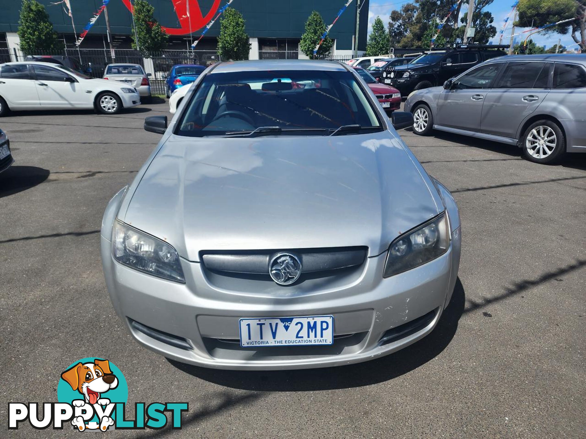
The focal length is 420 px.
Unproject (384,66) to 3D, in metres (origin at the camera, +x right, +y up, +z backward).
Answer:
(4.01, 6.72, -18.33)

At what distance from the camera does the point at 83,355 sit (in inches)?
94.2

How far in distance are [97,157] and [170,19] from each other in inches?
1210

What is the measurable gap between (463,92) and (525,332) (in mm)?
6386

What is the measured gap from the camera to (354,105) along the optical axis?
3.31 metres

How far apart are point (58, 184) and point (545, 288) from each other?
5760mm

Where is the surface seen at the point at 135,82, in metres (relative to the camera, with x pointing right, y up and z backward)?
(-5.67, 4.95, -15.02)

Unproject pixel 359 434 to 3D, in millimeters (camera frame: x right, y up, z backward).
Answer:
(303, -987, -1909)

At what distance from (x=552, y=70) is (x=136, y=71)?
13.9 metres

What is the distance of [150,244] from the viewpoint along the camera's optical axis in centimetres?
194

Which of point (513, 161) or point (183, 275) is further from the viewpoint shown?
point (513, 161)

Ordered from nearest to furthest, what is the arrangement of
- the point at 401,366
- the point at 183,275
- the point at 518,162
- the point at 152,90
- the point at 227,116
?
1. the point at 183,275
2. the point at 401,366
3. the point at 227,116
4. the point at 518,162
5. the point at 152,90

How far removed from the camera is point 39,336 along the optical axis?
2561 mm

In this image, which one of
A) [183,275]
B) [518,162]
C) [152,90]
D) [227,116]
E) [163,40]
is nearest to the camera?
[183,275]

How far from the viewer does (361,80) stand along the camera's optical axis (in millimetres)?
3586

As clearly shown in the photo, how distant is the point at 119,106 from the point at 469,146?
1000cm

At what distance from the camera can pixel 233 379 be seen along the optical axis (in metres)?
2.23

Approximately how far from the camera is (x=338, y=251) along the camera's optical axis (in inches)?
73.5

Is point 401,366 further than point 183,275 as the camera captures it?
Yes

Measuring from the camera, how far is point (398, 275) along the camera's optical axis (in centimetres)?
191

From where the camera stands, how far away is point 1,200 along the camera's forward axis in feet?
16.6

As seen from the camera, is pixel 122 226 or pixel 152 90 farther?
pixel 152 90

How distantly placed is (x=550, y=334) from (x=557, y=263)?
46.5 inches
